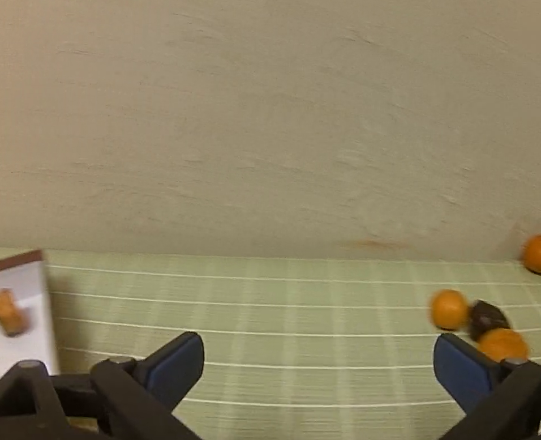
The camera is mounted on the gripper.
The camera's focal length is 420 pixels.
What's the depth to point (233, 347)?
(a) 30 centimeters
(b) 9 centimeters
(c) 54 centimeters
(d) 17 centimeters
a
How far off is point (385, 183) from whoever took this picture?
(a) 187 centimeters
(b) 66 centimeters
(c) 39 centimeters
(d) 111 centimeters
c
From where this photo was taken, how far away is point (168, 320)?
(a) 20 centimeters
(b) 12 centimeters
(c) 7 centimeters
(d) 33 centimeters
d
